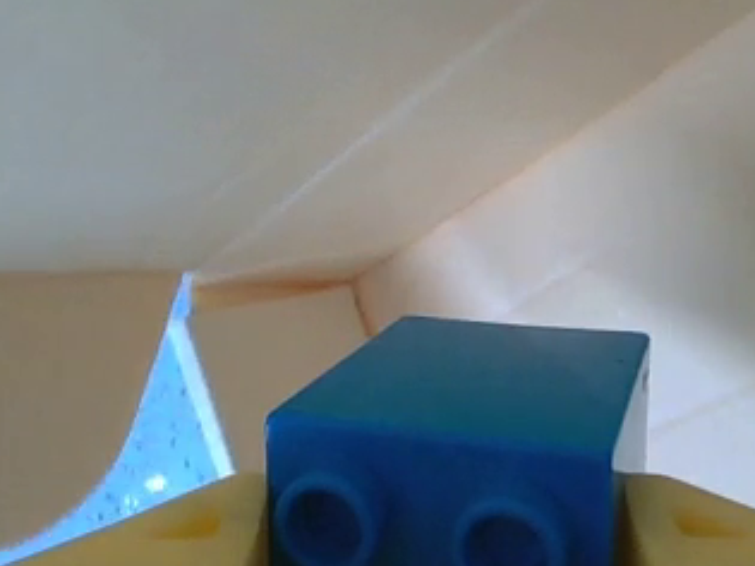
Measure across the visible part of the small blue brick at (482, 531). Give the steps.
Physical size ≈ 2.9 cm
Endpoints: (272, 531), (617, 531)
Size in the image = 617 - 272 = 345 px
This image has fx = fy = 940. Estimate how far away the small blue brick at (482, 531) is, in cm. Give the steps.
Depth = focal length · physical size / size in the image = 940 · 2.9 / 345 = 7.9 cm
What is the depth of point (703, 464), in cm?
14.9
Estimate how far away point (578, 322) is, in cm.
16.5
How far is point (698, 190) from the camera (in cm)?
15.2
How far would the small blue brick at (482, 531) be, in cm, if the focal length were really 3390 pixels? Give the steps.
Depth = focal length · physical size / size in the image = 3390 · 2.9 / 345 = 28.5 cm
